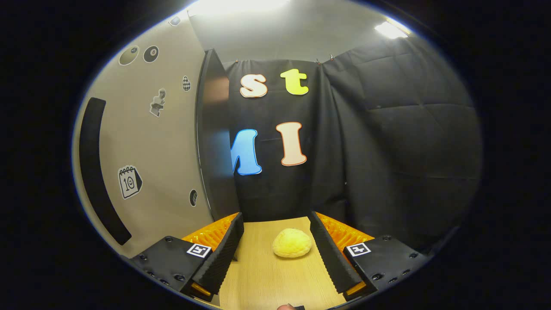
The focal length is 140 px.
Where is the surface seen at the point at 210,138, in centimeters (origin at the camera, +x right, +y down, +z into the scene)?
(-19.7, -6.8, 37.5)

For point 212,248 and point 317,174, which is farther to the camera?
point 317,174

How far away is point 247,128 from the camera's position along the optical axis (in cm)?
80.3

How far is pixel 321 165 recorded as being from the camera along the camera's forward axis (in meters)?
0.826

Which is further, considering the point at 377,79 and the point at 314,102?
the point at 314,102

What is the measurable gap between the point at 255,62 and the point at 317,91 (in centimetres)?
55.8

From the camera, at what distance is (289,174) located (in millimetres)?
837

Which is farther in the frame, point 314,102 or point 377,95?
point 314,102

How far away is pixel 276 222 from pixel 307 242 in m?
0.334

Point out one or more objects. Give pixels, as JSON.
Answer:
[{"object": "table", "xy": [258, 284]}]

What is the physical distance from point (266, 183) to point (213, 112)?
572 mm

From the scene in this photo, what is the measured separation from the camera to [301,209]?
85.3 cm

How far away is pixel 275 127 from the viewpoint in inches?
32.37

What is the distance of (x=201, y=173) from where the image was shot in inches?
12.68

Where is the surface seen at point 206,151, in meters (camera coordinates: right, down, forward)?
(-0.190, -0.021, 0.341)

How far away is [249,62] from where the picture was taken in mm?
814

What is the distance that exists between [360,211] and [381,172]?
0.974 feet

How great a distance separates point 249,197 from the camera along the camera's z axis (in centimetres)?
81.8
